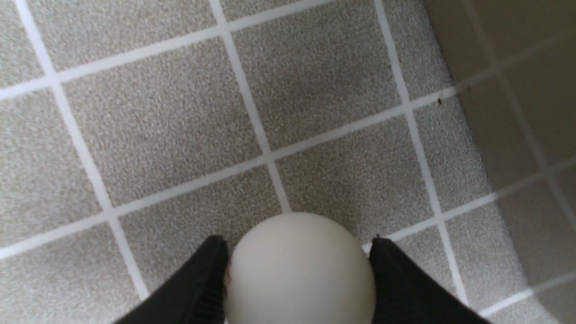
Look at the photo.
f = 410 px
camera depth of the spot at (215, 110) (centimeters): 11.7
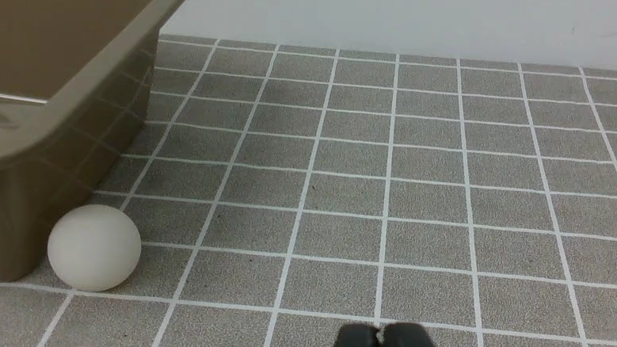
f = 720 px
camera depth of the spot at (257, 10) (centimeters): 57.0
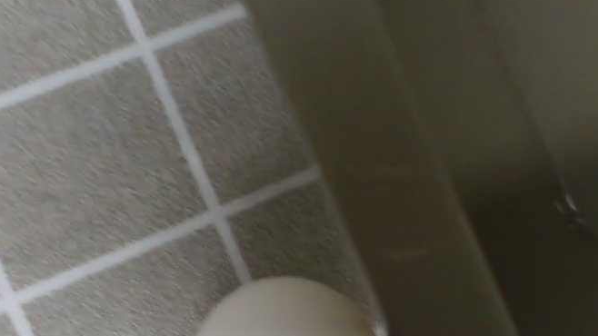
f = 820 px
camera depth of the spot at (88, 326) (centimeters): 17.6
